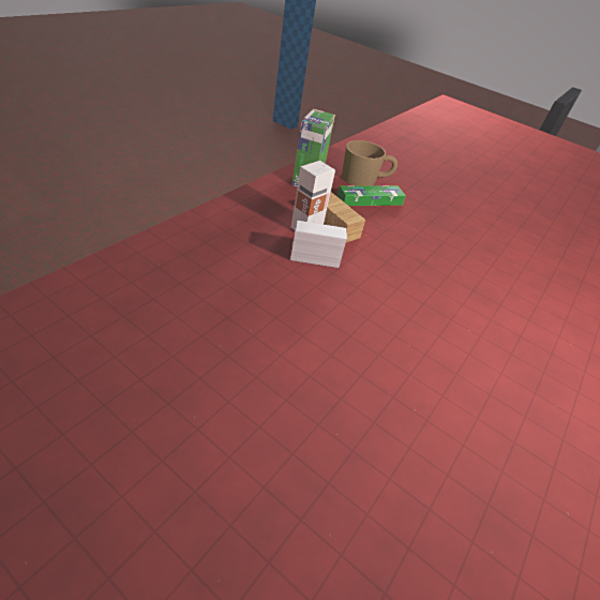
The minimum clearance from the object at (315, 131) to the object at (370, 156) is 3.4 centimetres.
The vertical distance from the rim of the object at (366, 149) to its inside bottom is 5.7 centimetres.
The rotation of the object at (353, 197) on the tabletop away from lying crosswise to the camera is 15 degrees.
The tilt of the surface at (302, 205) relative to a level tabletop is 90 degrees.
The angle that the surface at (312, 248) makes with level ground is 90 degrees.
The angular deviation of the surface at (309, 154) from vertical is 0 degrees.
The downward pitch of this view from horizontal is 43 degrees.
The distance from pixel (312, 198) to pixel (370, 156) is 27.3 centimetres.
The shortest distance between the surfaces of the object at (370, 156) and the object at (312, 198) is 15.6 centimetres.
